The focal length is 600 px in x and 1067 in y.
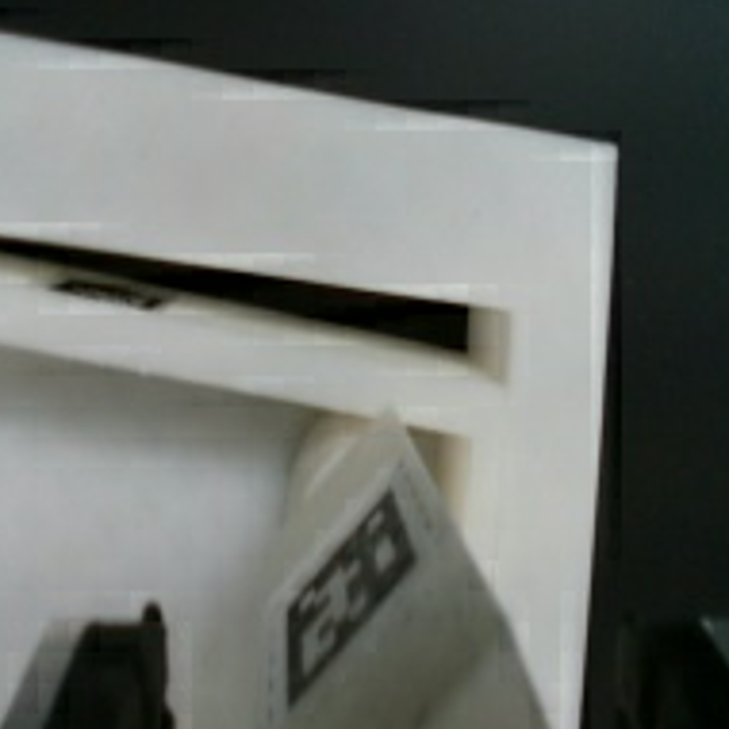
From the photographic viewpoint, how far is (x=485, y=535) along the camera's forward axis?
123 mm

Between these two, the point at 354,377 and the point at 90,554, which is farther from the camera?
the point at 90,554

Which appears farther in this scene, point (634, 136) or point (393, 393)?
point (634, 136)

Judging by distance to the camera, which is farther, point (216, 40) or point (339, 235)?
point (216, 40)

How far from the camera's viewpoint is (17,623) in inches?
5.50

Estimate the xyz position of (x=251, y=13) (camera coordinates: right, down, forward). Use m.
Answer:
(-0.026, -0.045, 0.136)

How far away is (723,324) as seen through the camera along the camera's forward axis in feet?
0.51

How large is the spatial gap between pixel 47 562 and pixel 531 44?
0.432 ft

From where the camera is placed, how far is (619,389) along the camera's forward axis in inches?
6.05

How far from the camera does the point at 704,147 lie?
0.15 metres

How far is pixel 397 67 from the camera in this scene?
0.462 feet

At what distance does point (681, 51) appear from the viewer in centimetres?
14.9

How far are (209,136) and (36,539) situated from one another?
0.07 m

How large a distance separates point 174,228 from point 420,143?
0.154ft

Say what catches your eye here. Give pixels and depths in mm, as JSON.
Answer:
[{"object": "leg", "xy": [397, 600], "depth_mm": 75}]

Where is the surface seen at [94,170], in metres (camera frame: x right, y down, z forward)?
(-0.049, -0.020, 0.110)

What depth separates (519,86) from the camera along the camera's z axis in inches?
5.69

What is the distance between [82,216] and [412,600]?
7.5cm
